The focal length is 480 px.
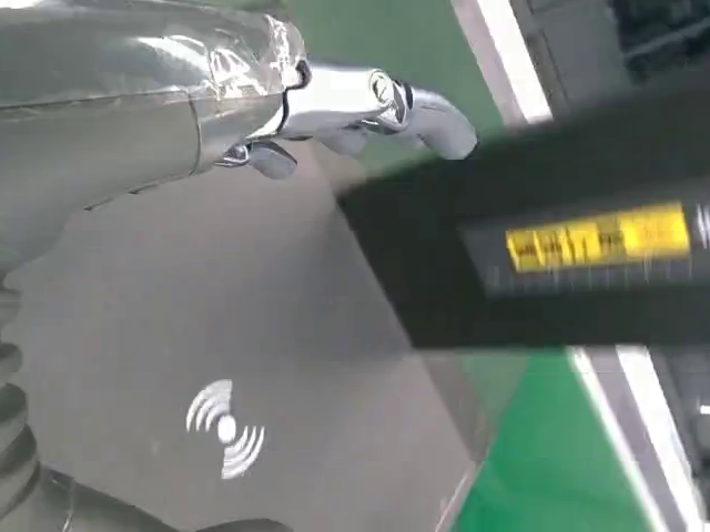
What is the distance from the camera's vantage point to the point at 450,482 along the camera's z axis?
448mm

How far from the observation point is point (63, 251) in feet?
0.761

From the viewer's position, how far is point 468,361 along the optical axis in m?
0.493

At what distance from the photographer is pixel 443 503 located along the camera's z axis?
0.435 m

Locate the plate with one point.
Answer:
[202, 334]

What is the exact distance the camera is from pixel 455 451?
45.9cm

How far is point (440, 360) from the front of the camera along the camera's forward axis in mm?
454
